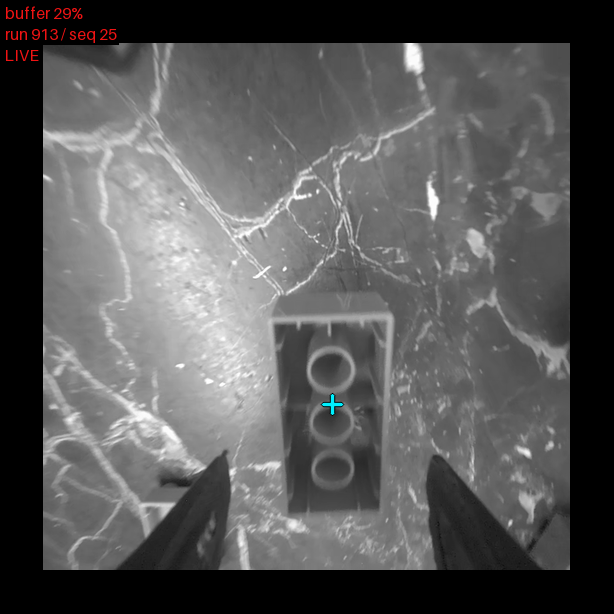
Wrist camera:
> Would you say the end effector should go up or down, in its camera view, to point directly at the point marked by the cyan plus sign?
Go up.
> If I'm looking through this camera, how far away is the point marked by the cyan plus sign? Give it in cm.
About 8.4 cm from the camera.
